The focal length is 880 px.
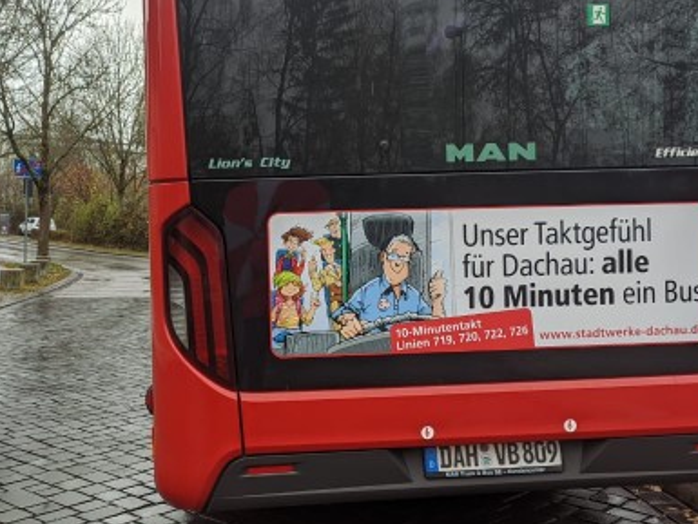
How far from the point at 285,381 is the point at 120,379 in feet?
21.0

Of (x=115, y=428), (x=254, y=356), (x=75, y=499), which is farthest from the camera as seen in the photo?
(x=115, y=428)

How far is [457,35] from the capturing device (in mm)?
3471

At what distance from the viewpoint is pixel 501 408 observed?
11.4ft

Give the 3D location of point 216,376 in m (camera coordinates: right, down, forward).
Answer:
(-0.51, 0.44, 3.38)

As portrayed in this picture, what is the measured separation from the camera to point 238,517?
493cm

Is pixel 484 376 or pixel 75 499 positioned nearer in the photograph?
pixel 484 376

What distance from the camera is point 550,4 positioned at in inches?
138

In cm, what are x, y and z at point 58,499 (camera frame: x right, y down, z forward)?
(-171, 140, 520)

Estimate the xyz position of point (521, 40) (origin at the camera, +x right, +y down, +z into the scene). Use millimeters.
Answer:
(681, -877, 3503)

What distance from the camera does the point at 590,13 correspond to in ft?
11.6

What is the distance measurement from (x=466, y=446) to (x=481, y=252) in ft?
2.49

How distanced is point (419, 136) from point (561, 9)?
77cm

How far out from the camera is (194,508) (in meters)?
3.47

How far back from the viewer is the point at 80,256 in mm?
38068

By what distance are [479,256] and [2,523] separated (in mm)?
3073

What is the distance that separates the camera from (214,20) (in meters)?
3.38

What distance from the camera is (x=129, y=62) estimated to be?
3794 centimetres

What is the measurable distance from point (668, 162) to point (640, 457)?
1171 millimetres

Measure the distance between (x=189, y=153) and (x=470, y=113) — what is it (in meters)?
1.11

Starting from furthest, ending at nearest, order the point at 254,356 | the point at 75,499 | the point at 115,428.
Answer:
the point at 115,428, the point at 75,499, the point at 254,356

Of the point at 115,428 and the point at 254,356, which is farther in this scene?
the point at 115,428

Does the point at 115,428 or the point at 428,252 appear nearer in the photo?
the point at 428,252
